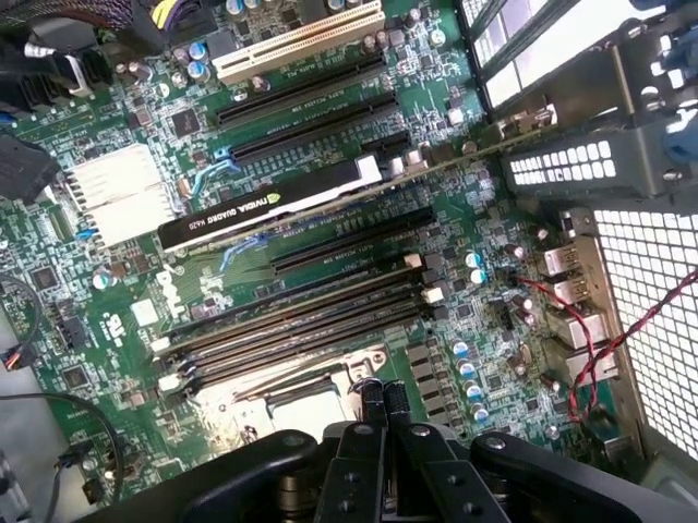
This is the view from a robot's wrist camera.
Given the cpu and the black graphics card, return the one closer to the camera.
The black graphics card.

how wide would u say the black graphics card is
(in cm)
1.1 cm.

How long is the black graphics card physically, in cm?
8.7 cm.

